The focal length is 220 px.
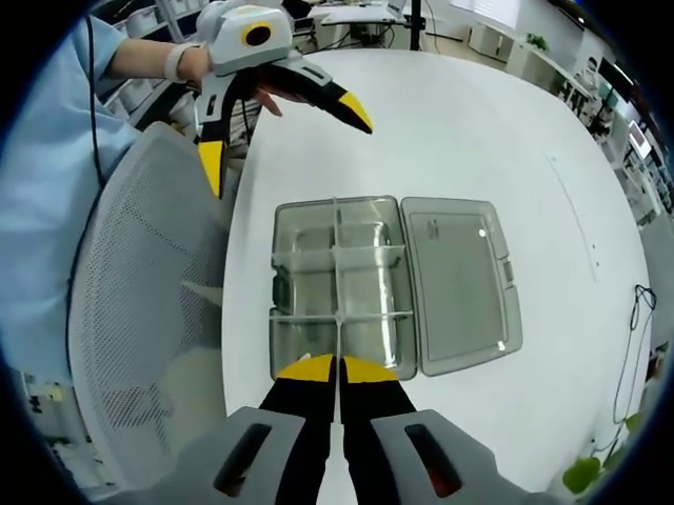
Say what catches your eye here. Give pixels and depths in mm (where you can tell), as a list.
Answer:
- mesh chair (147, 317)
- box (305, 285): 220 mm

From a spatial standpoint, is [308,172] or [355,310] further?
[308,172]

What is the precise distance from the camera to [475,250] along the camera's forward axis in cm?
19.2

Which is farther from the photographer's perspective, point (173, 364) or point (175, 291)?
point (175, 291)

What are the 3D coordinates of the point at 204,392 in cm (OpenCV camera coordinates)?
(-15.9, 16.1, 19.4)

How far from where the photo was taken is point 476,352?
15.7cm

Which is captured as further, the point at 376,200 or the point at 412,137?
the point at 412,137

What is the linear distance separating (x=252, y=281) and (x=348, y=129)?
0.25 meters

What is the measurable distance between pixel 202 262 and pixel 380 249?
0.717ft

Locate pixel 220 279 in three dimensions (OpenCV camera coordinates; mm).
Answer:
(-157, 29, 268)

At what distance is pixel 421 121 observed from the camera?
294 millimetres

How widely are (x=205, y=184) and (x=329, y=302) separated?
0.22m

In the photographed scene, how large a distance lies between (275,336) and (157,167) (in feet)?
0.76

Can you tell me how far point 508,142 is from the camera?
272 millimetres

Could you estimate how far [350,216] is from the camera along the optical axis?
222 millimetres

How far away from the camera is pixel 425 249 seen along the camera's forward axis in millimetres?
193

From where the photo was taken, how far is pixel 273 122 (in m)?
0.32

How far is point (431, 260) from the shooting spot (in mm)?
190
